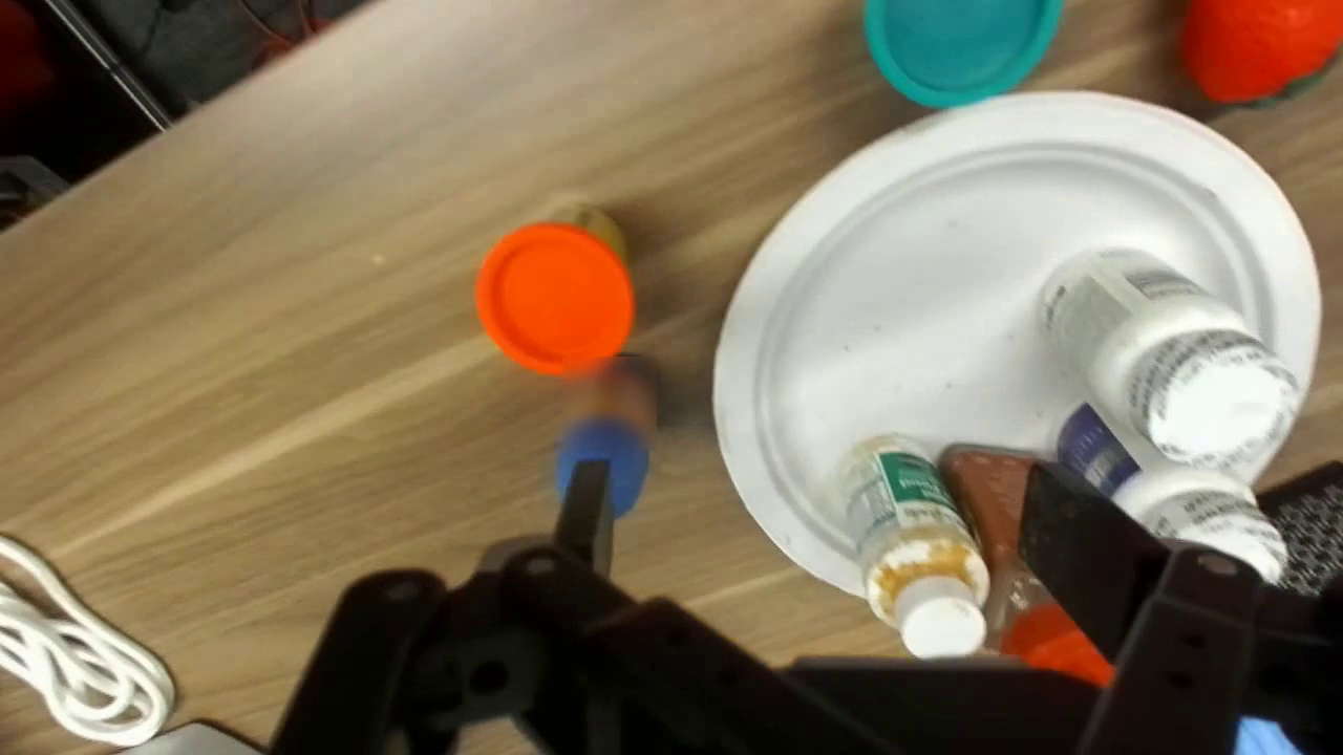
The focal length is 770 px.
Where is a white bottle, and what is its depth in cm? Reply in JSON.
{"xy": [1187, 379], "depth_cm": 21.8}
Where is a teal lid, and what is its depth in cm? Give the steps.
Position in the image: (958, 48)
Edges: (871, 54), (1043, 54)
Span in pixels = 1043 - 871 = 172 px
True span ~ 4.6 cm
Distance = focal length * true span / span in pixels = 770 * 4.6 / 172 = 20.6 cm
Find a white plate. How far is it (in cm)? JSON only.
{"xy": [883, 342], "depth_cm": 30.7}
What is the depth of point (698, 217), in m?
0.289
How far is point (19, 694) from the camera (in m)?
0.440
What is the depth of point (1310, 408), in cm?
31.1
